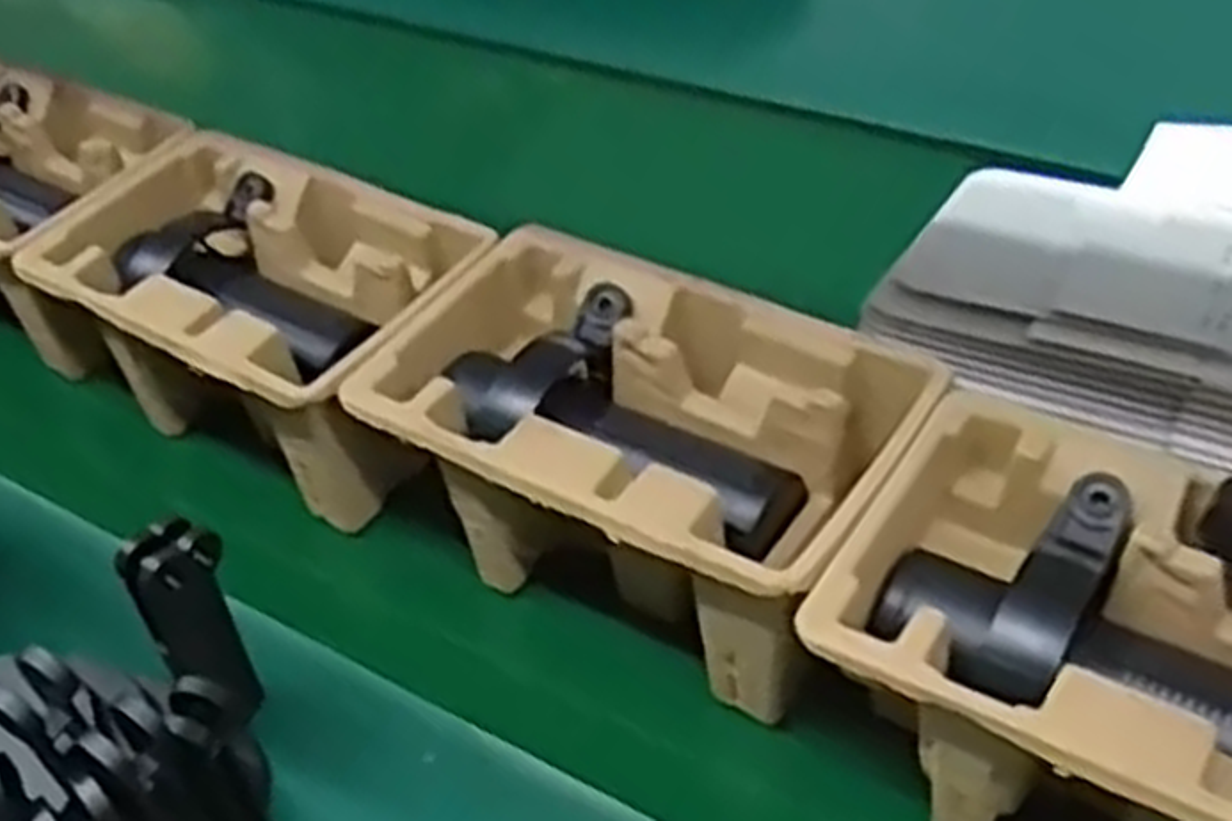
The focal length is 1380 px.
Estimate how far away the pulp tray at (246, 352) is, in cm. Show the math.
Edges: (13, 267), (495, 234)
True size ≈ 25.5 cm
Size in the image = √((495 - 13)² + (267 - 234)²) = 483 px
Depth = focal length × true size / size in the image = 1380 × 25.5 / 483 = 72.9 cm
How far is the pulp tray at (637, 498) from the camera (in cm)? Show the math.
Edges: (394, 335), (836, 551)
True size ≈ 22.1 cm
Size in the image = √((836 - 394)² + (551 - 335)²) = 492 px
Depth = focal length × true size / size in the image = 1380 × 22.1 / 492 = 62.0 cm
